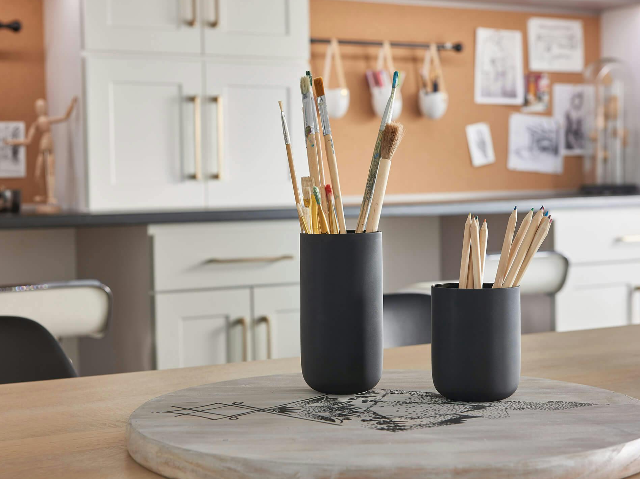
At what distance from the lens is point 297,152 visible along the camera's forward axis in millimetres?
2539

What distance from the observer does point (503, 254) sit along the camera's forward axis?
0.67 m

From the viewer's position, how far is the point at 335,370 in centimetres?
68

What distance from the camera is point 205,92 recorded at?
238cm

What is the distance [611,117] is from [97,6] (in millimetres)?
2224

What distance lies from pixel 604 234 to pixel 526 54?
1025mm

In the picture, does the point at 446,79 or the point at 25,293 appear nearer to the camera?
the point at 25,293

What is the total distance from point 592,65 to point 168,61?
6.63 feet

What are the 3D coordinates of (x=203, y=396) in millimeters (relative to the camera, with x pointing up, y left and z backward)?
(-148, 110, -696)

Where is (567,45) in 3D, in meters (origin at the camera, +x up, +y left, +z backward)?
(0.90, -1.14, -3.40)

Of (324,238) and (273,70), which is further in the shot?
(273,70)

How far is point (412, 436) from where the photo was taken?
549mm

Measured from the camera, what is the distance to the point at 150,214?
2083 mm

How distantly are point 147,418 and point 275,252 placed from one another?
5.38ft

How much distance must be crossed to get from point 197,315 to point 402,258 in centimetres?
121

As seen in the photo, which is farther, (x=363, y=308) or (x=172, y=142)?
(x=172, y=142)

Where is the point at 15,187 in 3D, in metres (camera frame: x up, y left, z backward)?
(0.19, 1.08, -2.61)

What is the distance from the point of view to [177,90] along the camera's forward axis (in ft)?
7.68

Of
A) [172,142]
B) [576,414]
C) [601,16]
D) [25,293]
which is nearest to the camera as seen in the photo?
[576,414]

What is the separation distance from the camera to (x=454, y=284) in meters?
0.71

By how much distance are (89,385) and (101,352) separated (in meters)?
1.82

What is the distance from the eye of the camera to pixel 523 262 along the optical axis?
671mm

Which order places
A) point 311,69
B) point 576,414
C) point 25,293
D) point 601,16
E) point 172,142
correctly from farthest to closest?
point 601,16 > point 311,69 > point 172,142 > point 25,293 > point 576,414
